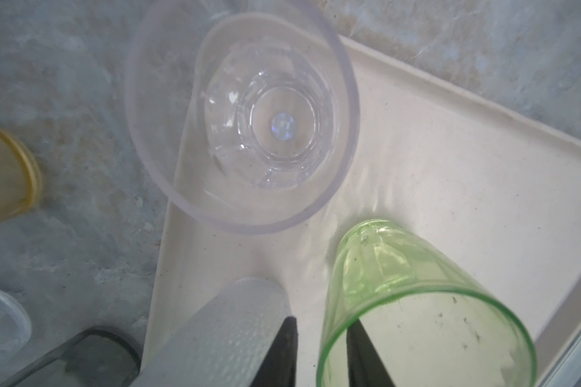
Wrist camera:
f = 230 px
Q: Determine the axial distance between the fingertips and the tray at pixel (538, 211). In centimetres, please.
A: 5.9 centimetres along the approach axis.
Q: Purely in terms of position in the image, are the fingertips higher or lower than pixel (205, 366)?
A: In the image, the fingertips appear higher than pixel (205, 366).
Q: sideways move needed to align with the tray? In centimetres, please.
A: Probably 13.0 centimetres right.
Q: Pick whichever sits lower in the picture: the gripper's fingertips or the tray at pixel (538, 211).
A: In the picture, the gripper's fingertips appear lower than the tray at pixel (538, 211).
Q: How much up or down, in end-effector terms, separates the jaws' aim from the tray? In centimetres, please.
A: Go 1.7 centimetres up.
